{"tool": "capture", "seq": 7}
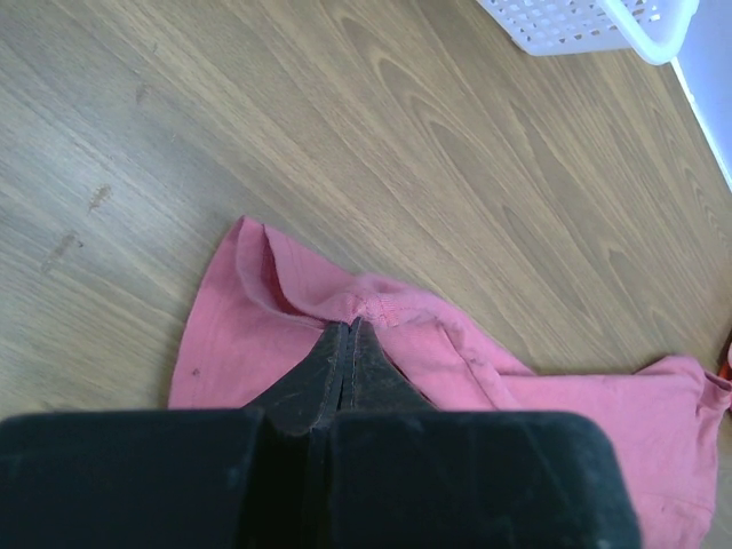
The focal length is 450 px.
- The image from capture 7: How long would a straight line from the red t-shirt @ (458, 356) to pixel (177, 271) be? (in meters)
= 0.201
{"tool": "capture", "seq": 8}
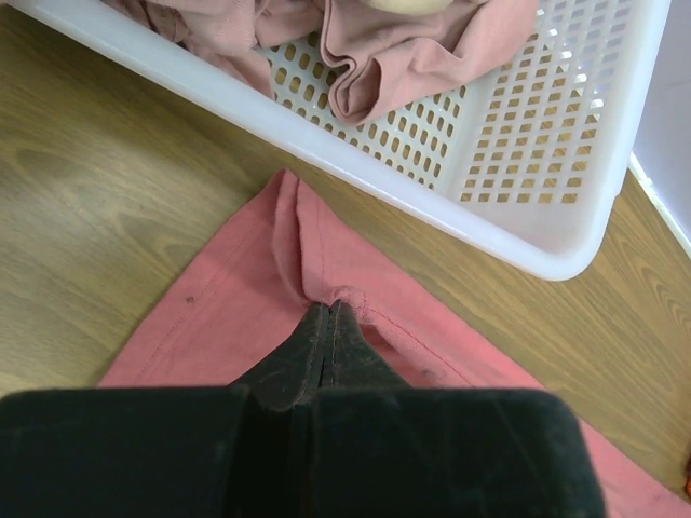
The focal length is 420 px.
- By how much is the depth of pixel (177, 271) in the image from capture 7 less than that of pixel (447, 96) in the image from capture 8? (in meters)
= 0.056
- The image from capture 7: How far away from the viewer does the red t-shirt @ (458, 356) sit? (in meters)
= 0.332
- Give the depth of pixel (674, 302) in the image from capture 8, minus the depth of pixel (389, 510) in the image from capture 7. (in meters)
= 0.438
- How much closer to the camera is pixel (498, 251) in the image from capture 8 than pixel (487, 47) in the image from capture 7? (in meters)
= 0.160
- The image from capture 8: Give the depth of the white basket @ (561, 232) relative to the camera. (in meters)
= 0.232
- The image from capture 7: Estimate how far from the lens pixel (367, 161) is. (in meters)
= 0.303
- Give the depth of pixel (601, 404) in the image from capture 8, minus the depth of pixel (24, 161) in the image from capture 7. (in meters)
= 0.201
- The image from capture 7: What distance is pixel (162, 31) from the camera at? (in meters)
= 0.238
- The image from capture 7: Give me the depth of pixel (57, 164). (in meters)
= 0.216
